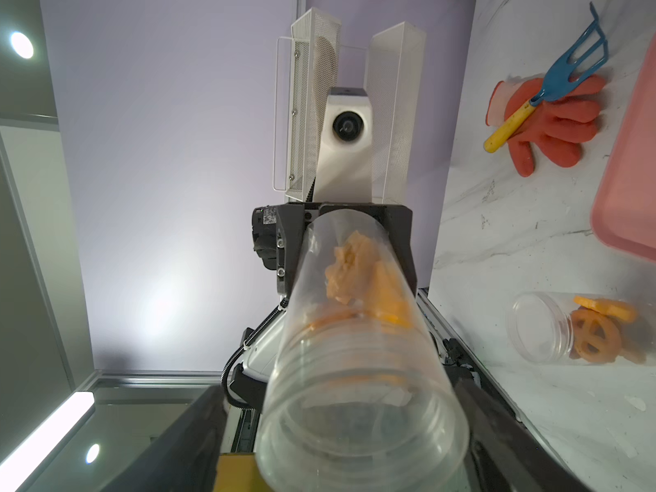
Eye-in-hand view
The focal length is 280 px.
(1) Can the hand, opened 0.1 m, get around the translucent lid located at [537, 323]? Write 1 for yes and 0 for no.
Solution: 1
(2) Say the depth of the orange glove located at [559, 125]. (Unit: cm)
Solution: 36.5 cm
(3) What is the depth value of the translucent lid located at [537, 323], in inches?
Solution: 10.4 in
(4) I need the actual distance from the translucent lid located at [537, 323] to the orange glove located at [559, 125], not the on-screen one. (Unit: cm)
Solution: 26.0 cm
